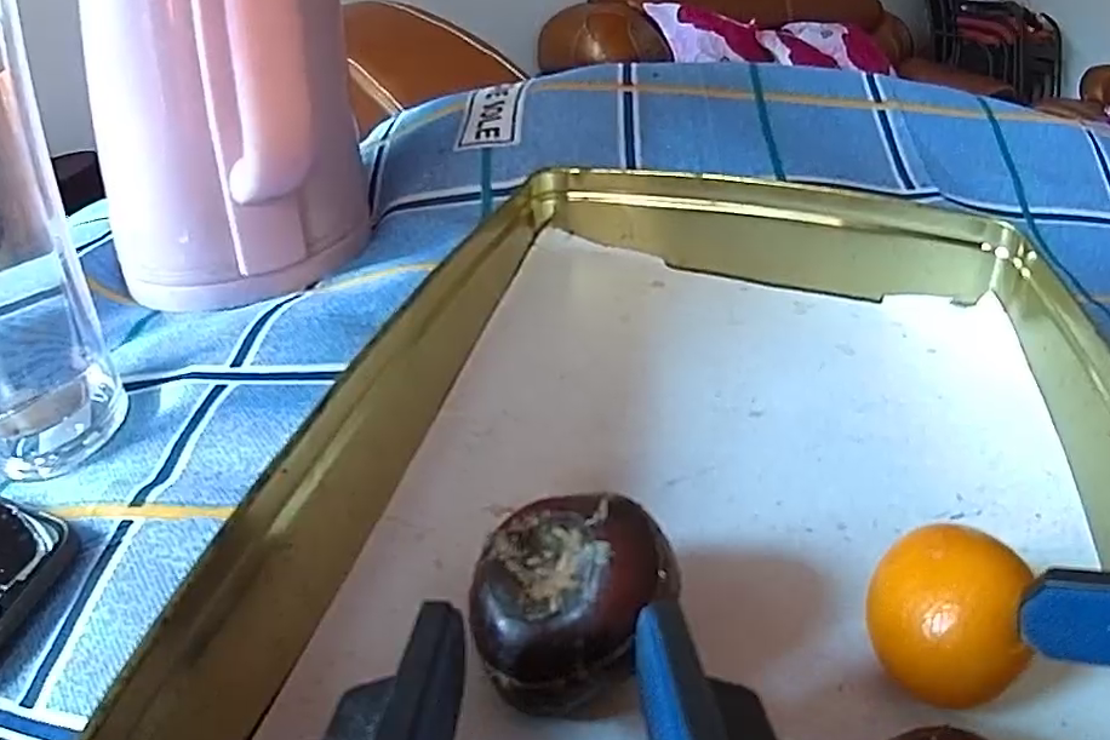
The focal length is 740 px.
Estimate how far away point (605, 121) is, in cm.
38.4
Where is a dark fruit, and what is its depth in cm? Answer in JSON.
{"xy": [566, 574], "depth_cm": 13.7}
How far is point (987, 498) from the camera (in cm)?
18.7
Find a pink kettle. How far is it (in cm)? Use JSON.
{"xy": [182, 93], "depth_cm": 26.0}
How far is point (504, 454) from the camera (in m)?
0.21
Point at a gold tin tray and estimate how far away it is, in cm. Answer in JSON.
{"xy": [169, 733], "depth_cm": 10.7}
